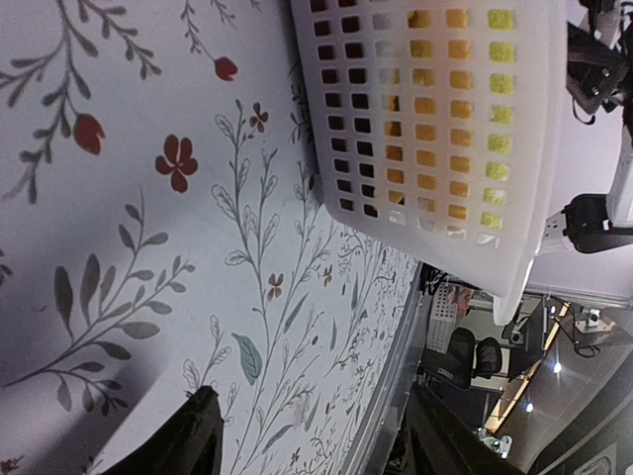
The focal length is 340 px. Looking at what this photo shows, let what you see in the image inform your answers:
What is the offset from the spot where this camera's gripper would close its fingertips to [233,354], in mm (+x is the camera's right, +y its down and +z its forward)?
(-33, -1, 37)

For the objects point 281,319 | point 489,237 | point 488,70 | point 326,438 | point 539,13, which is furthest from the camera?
point 326,438

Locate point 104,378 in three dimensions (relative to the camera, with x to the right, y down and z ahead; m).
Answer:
(-0.059, 0.041, 0.076)

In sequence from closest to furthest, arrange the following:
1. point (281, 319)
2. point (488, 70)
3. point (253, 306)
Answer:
point (488, 70) → point (253, 306) → point (281, 319)

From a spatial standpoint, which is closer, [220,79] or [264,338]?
[220,79]

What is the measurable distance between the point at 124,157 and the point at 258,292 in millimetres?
85

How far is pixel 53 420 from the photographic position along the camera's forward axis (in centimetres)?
6.0

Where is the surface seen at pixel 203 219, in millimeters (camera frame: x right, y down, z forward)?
(-37, -4, 109)

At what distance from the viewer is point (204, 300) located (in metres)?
0.113

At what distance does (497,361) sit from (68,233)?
2.087m

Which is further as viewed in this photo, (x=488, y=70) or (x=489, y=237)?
(x=489, y=237)

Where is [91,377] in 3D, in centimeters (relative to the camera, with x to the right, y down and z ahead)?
(-6.0, 3.9, 7.2)

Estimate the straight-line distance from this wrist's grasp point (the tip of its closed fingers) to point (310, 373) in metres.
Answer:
0.119

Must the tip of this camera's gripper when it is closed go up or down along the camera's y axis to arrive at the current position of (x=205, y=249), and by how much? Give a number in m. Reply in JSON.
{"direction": "up", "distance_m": 0.046}

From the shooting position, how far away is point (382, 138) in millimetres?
125

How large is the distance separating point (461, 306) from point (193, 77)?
1.101m

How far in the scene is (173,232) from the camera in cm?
9.8

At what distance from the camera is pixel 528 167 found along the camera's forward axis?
89mm

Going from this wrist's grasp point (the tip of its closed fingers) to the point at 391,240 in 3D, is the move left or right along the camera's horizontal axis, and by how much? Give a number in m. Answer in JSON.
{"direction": "right", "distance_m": 0.035}

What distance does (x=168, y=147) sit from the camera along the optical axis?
0.091m

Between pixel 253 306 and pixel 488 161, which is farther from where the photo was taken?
pixel 253 306

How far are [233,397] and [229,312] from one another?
0.136 ft

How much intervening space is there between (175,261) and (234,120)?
0.055m

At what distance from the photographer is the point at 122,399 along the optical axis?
0.267 ft

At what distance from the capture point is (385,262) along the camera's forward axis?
0.350 m

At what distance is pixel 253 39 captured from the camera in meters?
0.117

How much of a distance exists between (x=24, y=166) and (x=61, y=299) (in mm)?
33
